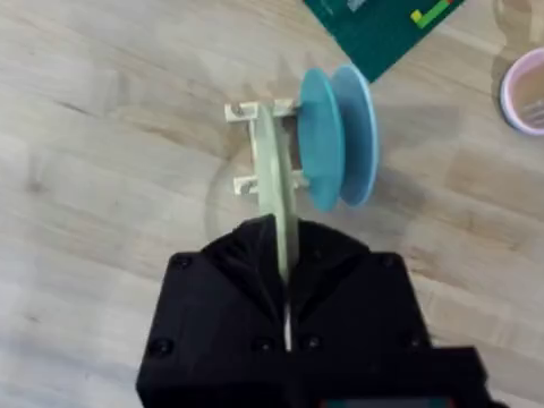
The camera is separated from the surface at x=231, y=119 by 38 centimeters.
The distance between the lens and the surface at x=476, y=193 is 41 centimeters.
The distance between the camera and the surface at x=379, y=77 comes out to 39 centimeters.
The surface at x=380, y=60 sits 39 centimeters from the camera.
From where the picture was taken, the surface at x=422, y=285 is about 42 centimeters away.
